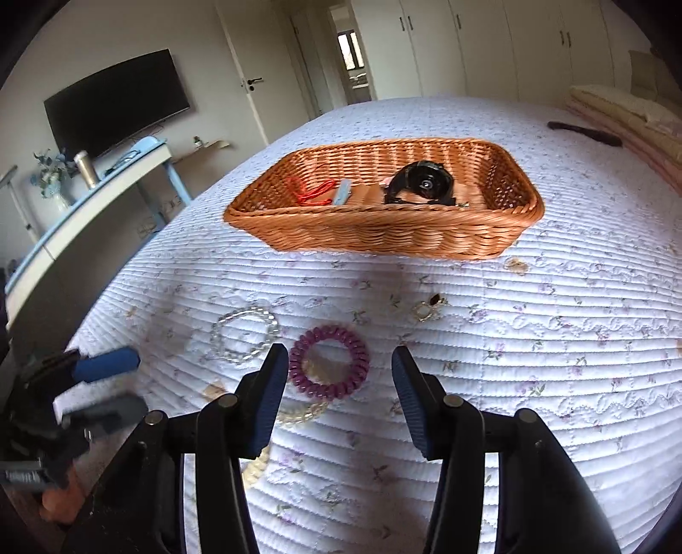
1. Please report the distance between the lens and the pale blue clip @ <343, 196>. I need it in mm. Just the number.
271
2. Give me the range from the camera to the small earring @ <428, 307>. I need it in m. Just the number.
0.183
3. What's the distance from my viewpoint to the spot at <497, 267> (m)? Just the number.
0.194
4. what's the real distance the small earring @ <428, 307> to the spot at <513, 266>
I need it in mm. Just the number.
91
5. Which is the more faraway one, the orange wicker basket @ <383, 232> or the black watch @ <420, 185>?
black watch
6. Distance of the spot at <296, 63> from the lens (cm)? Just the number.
234.0
